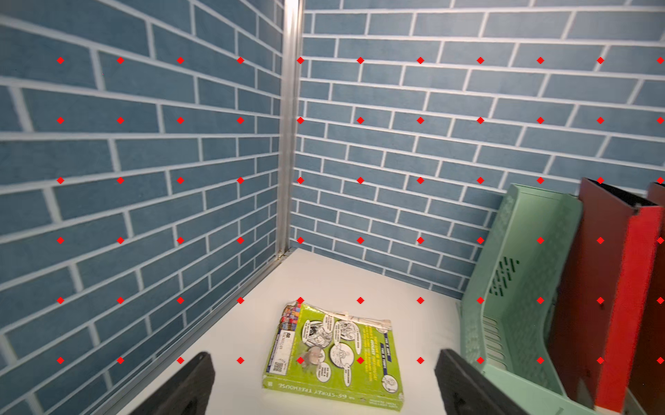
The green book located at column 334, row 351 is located 0.293 metres from the end effector's fingertips.
